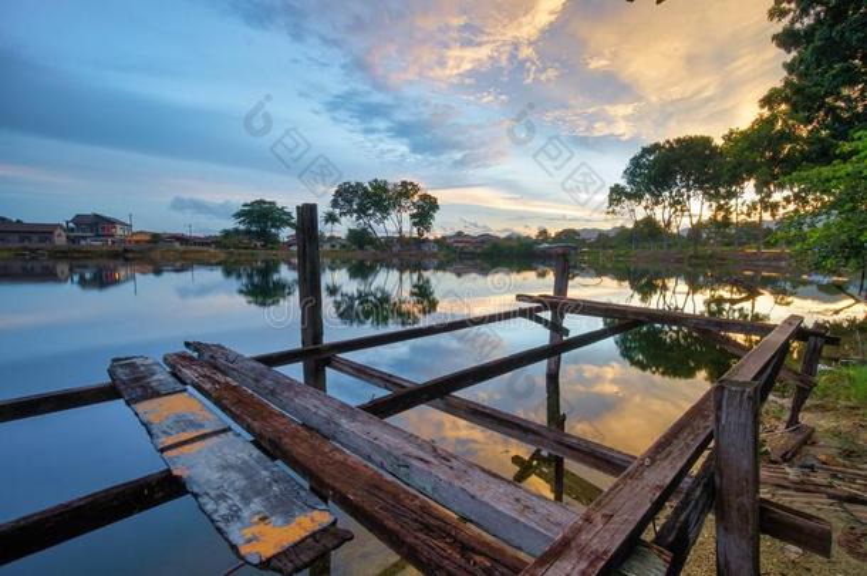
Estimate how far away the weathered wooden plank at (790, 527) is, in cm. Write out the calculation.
Endpoints: (759, 513), (832, 541)
Actual size ~ 36.0 cm
Apparent size = sqrt((832 - 759)**2 + (541 - 513)**2) = 78 px
Focal length ~ 390 px
Distance = focal length * actual size / apparent size = 390 * 36.0 / 78 = 180.0 cm
